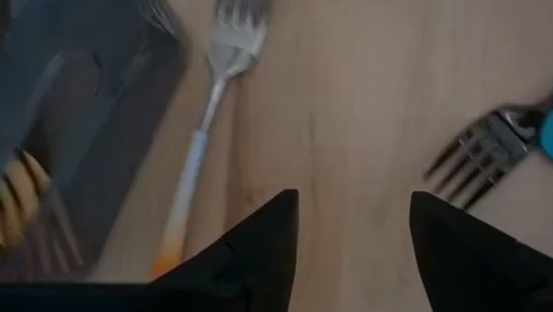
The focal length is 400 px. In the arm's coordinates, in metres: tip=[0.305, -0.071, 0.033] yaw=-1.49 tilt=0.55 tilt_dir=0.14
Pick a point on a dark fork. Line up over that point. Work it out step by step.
Dark fork: at (487, 147)
Going straight down, the gripper lands at: (356, 216)
Error right in the picture ≈ 0.049 m
Error up in the picture ≈ 0.025 m
Picture right, in the arm's axes = (cos(yaw), sin(yaw)) = (cos(-1.49), sin(-1.49)) = (0.081, -0.997)
Picture up, in the arm's axes = (-sin(yaw), cos(yaw)) = (0.997, 0.081)
Move = error right · picture right + error up · picture up = 0.049 · (0.081, -0.997) + 0.025 · (0.997, 0.081) = (0.029, -0.047) m
Target = tip + move = (0.305, -0.071) + (0.029, -0.047) = (0.334, -0.118) m
Length of the move = √(0.029² + (-0.047)²) = 0.055 m
Lined up to begin with (within 0.02 m)? 0.055 ≥ 0.02, so no
